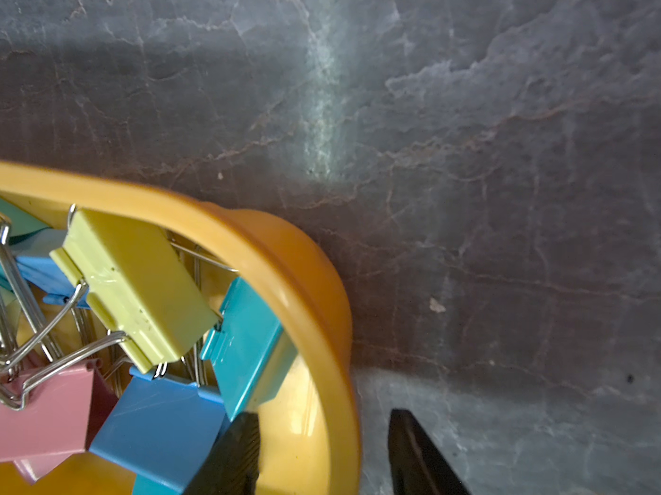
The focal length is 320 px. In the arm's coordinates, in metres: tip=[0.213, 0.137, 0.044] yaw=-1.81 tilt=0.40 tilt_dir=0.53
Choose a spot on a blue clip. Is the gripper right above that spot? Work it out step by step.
Blue clip: pixel (248, 347)
Spot straight below the gripper: (346, 368)
Gap right in the image ≈ -0.029 m
Gap up in the image ≈ 0.018 m
Image right, in the arm's axes = (cos(yaw), sin(yaw)) = (cos(-1.81), sin(-1.81)) = (-0.237, -0.972)
Image up, in the arm's axes = (-sin(yaw), cos(yaw)) = (0.972, -0.237)
Move = gap right · image right + gap up · image up = -0.029 · (-0.237, -0.972) + 0.018 · (0.972, -0.237) = (0.024, 0.024) m
New position = tip + move = (0.213, 0.137) + (0.024, 0.024) = (0.237, 0.161) m
Length of the move = √(0.024² + 0.024²) = 0.034 m
Lined up (within 0.02 m)? 0.034 ≥ 0.02, so no
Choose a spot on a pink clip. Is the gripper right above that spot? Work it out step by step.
Pink clip: pixel (34, 437)
Spot straight below the gripper: (346, 368)
Gap right in the image ≈ -0.118 m
Gap up in the image ≈ -0.025 m
Image right, in the arm's axes = (cos(yaw), sin(yaw)) = (cos(-1.81), sin(-1.81)) = (-0.237, -0.972)
Image up, in the arm's axes = (-sin(yaw), cos(yaw)) = (0.972, -0.237)
Move = gap right · image right + gap up · image up = -0.118 · (-0.237, -0.972) + (-0.025) · (0.972, -0.237) = (0.004, 0.121) m
New position = tip + move = (0.213, 0.137) + (0.004, 0.121) = (0.217, 0.258) m
Length of the move = √(0.004² + 0.121²) = 0.121 m
Lined up (within 0.02 m)? 0.121 ≥ 0.02, so no
